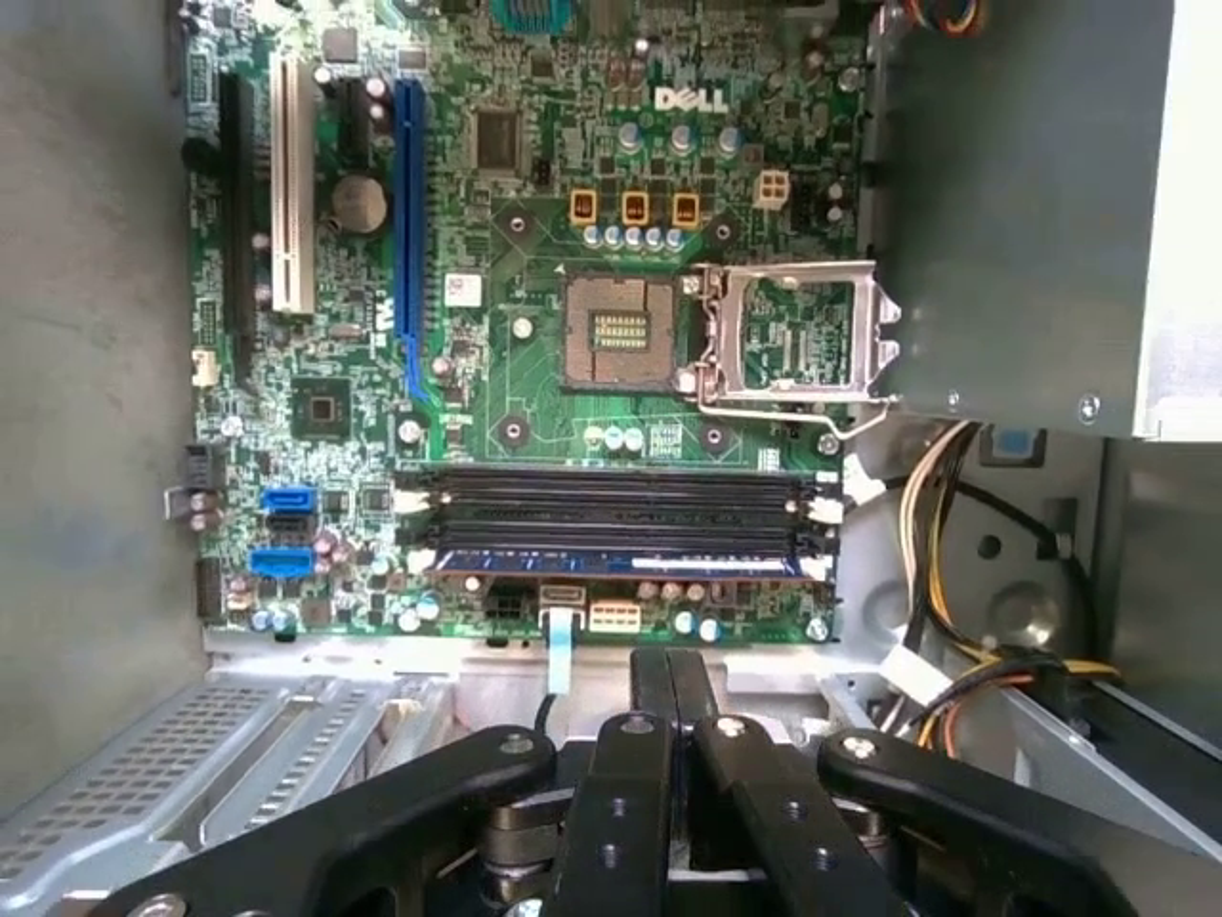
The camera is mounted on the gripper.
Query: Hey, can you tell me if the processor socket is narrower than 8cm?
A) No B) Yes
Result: B
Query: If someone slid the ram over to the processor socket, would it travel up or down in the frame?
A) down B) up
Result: B
